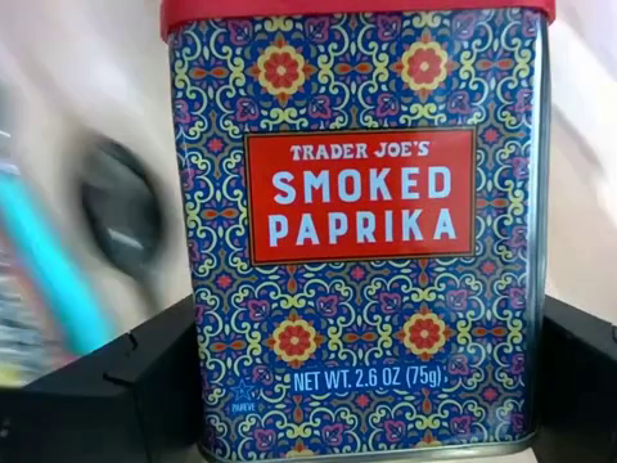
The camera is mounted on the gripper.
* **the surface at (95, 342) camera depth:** 198 millimeters
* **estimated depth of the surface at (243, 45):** 61 millimeters
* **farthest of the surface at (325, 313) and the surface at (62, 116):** the surface at (62, 116)
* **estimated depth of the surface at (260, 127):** 63 millimeters
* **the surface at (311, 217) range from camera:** 64 millimeters
